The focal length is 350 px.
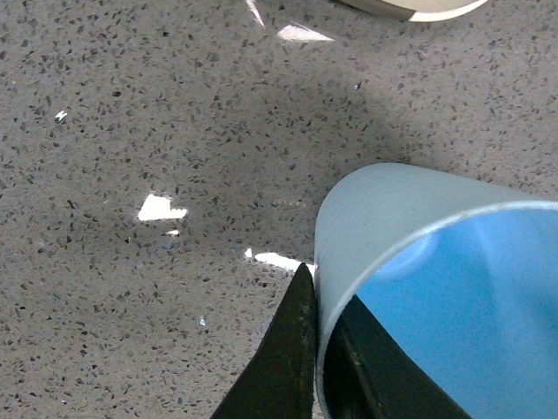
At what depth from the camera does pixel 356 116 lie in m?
0.148

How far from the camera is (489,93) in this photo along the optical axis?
6.23 inches

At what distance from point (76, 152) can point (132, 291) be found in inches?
2.31

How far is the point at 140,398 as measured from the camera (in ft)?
0.507

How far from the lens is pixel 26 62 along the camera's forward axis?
122 millimetres

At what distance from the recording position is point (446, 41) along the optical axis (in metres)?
0.150

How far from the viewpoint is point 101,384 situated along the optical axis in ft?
0.491

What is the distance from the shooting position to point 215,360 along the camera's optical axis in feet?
0.516

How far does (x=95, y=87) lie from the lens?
127mm

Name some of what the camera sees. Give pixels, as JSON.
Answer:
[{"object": "cup", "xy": [411, 218]}]

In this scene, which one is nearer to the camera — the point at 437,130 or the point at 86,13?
the point at 86,13

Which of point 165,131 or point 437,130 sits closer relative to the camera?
point 165,131

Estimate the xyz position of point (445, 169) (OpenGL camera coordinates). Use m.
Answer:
(0.076, 0.018, -0.161)

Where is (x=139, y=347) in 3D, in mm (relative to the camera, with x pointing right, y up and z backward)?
(-60, -59, -150)

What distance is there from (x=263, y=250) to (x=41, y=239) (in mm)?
87

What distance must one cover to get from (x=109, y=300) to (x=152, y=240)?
0.031 metres

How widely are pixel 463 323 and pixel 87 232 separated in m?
0.147

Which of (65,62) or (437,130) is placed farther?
(437,130)
